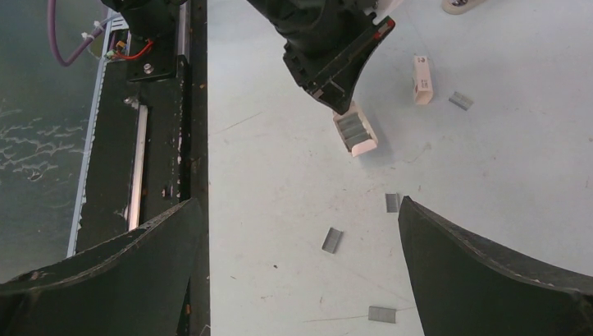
1. Which one is closer to the lens, point <135, 158> or point <116, 40>, in this image?
A: point <116, 40>
B: point <135, 158>
B
2. Which one is closer to the lens, point <194, 227> or point <490, 70>, in this image?
A: point <194, 227>
B: point <490, 70>
A
3. Which one is closer to the lens, point <248, 291> or point <261, 146>, in this image?
A: point <248, 291>
B: point <261, 146>
A
